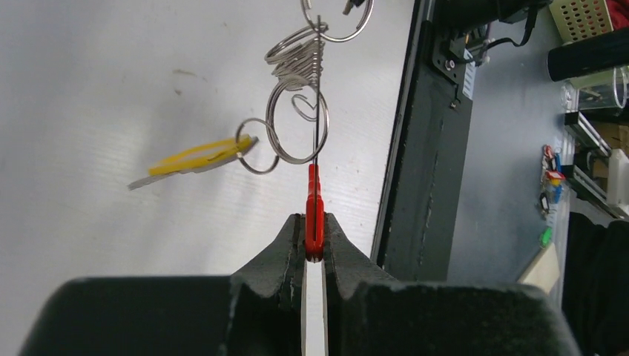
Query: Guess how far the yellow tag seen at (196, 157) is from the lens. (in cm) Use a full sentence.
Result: Relative to the camera, the yellow tag seen at (196, 157) sits at a depth of 25.4 centimeters.
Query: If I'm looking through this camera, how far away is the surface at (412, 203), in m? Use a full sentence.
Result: Looking through the camera, the surface at (412, 203) is about 0.408 meters away.
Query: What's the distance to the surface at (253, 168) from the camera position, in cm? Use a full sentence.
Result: From the lens, the surface at (253, 168) is about 28.1 centimeters away.
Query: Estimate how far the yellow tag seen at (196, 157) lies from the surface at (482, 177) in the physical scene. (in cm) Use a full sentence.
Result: The surface at (482, 177) and the yellow tag seen at (196, 157) sit about 44.4 centimeters from each other.
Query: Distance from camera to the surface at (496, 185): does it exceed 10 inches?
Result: Yep
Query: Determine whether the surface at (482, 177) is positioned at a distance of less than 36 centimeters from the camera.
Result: Nope
